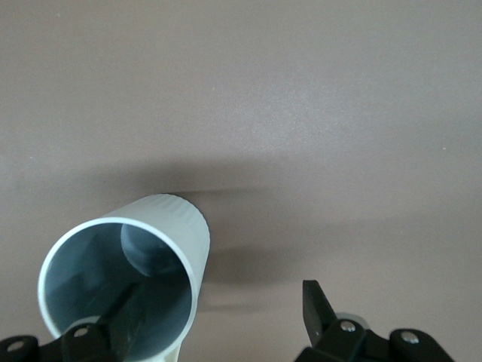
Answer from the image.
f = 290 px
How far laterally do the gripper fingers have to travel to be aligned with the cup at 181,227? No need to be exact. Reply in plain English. Roughly 1 inch left.
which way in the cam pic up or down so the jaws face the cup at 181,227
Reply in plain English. I'd say up.
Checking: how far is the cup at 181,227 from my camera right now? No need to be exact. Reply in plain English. It's 7 inches away.
